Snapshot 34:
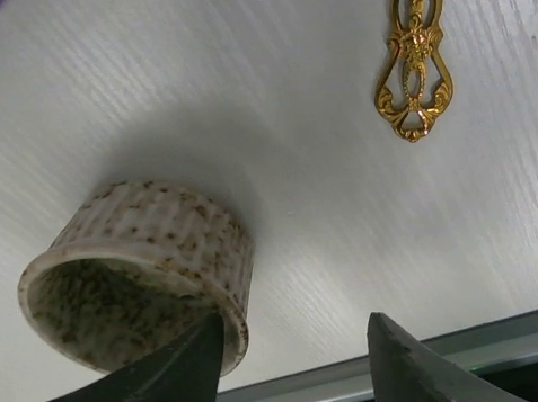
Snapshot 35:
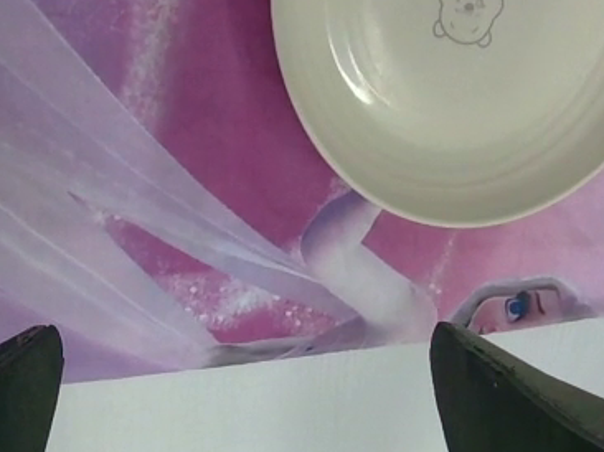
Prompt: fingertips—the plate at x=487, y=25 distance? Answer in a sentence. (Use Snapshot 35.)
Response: I estimate 20.8 centimeters.

